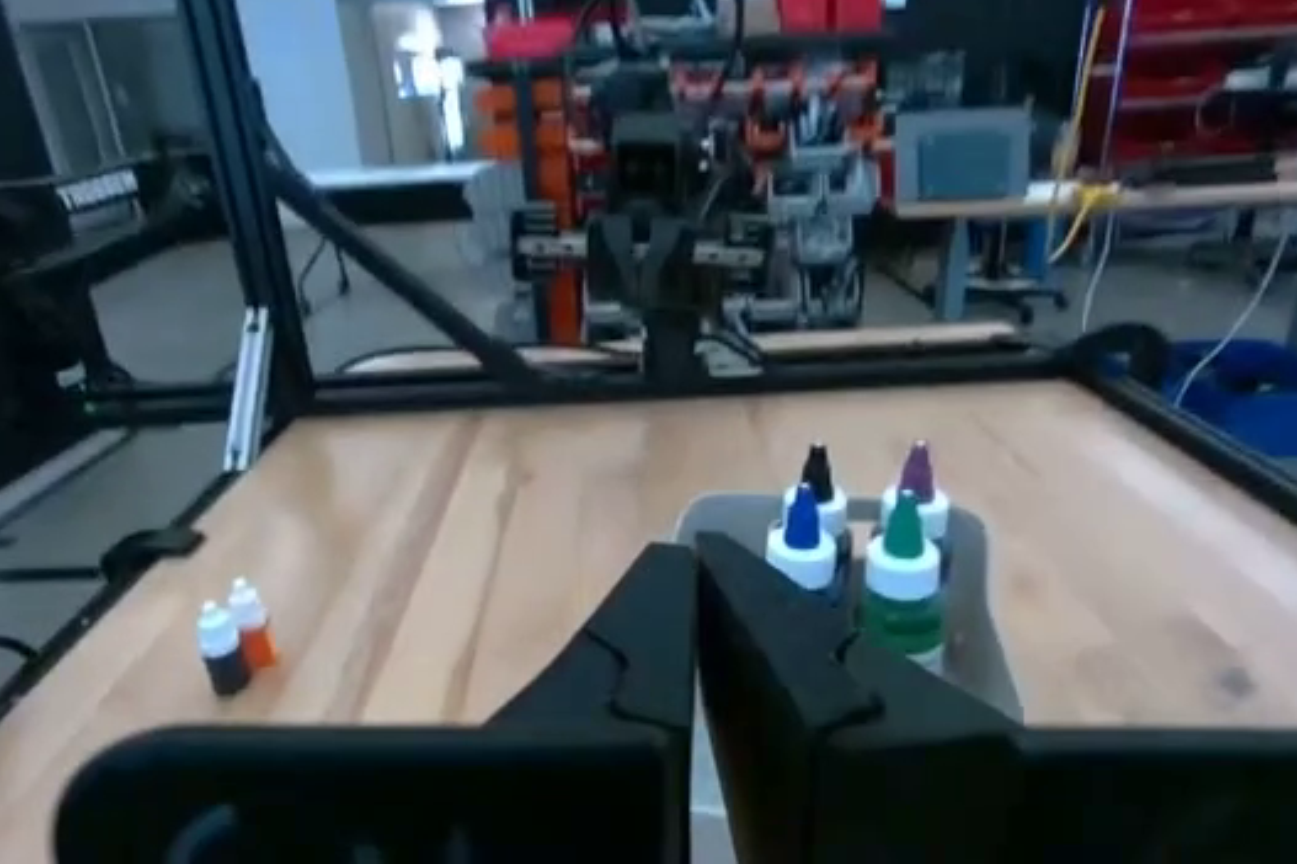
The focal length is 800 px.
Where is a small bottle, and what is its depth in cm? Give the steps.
Pixel: (212, 628)
Edge pixels: (207, 601), (234, 694)
Span in the image = √((234 − 207)² + (694 − 601)²) = 97 px
Physical span ≈ 4.9 cm
Distance = focal length × physical span ÷ span in the image = 800 × 4.9 ÷ 97 = 40.4 cm
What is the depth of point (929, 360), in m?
0.743
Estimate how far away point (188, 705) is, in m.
0.393
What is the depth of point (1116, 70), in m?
3.360
